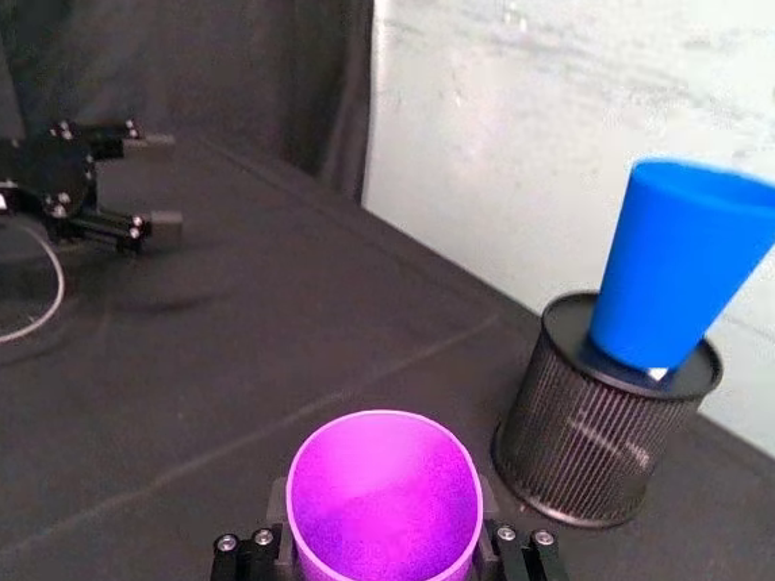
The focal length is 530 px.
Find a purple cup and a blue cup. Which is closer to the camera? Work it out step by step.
Purple cup: at (383, 492), depth ≈ 17.1 cm
Blue cup: at (695, 230), depth ≈ 19.9 cm
Comparison: 17.1 < 19.9
Closer: purple cup
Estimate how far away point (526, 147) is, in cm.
71.5
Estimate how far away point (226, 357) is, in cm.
37.0
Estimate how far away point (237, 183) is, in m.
0.63
